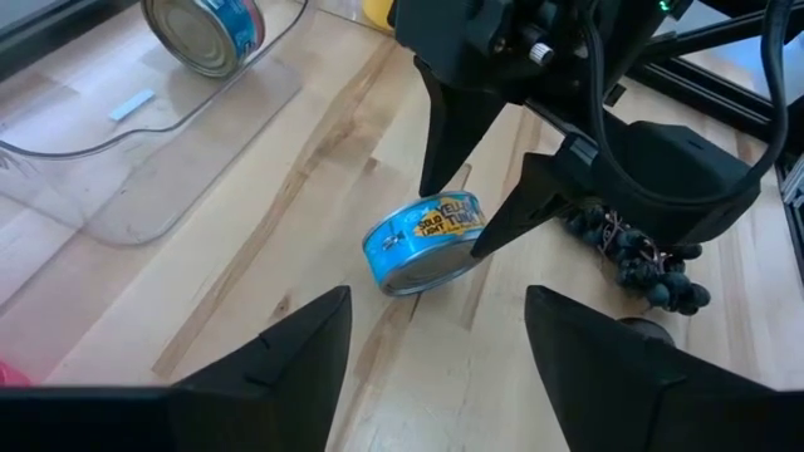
The forward distance from the fingertips along the approach axis to the tuna can at (422, 241) is 4.8 inches.
